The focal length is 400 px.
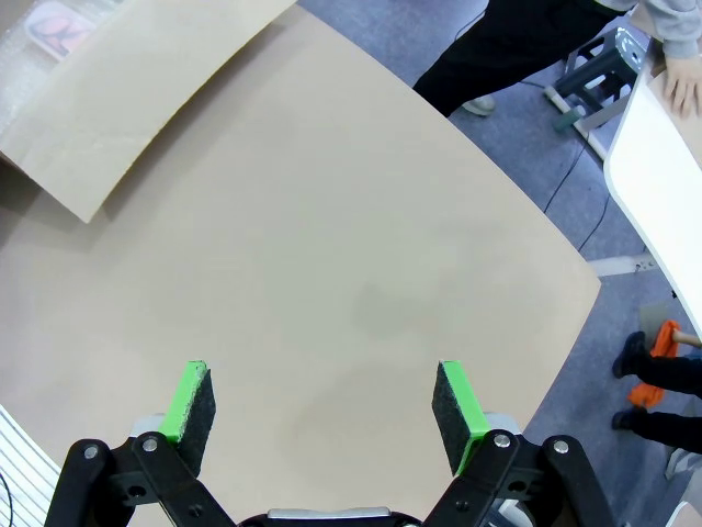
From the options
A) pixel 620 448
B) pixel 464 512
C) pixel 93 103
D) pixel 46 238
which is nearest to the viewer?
pixel 464 512

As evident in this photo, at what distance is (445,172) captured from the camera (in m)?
0.441

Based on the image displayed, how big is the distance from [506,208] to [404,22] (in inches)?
57.56

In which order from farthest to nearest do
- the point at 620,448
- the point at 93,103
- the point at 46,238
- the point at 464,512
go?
the point at 620,448
the point at 46,238
the point at 93,103
the point at 464,512

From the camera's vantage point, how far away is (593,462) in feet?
4.756

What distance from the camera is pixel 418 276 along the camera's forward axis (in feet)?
1.381

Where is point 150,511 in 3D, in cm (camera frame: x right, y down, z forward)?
(-21.5, 25.6, 33.0)

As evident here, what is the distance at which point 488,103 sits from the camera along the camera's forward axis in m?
1.476

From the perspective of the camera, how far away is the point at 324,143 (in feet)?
1.346

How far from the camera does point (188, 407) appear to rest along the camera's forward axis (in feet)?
0.361

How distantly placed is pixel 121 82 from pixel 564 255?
1.807 feet

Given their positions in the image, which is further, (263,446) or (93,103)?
(263,446)

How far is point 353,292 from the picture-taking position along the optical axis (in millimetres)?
403

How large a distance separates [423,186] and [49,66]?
43.3 centimetres

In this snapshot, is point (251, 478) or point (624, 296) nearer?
point (251, 478)

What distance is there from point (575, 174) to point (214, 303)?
5.721ft

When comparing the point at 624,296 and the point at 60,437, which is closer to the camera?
the point at 60,437

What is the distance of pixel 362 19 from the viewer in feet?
4.776

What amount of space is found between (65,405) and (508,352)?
500mm

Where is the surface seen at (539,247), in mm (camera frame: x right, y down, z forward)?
(237, -30, 462)

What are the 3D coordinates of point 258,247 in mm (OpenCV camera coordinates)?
(-92, -23, 385)

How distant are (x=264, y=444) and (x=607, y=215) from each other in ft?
6.069

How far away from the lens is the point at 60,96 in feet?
0.911
